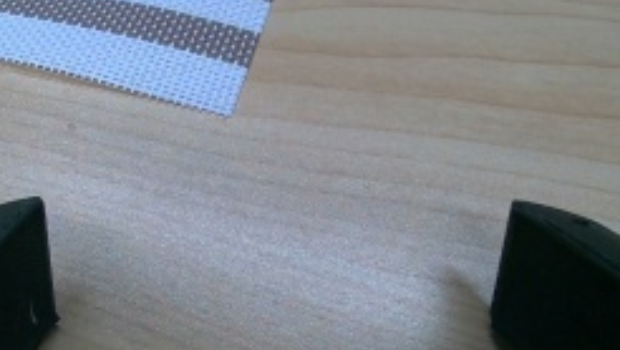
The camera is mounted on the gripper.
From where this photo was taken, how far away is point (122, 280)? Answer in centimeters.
10.0 centimeters
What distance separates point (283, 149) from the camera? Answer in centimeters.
11.9 centimeters
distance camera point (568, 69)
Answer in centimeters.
14.2 centimeters
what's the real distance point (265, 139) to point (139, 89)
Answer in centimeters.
3.2 centimeters
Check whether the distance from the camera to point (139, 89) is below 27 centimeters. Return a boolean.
true
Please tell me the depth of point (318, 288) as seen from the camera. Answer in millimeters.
105 millimeters
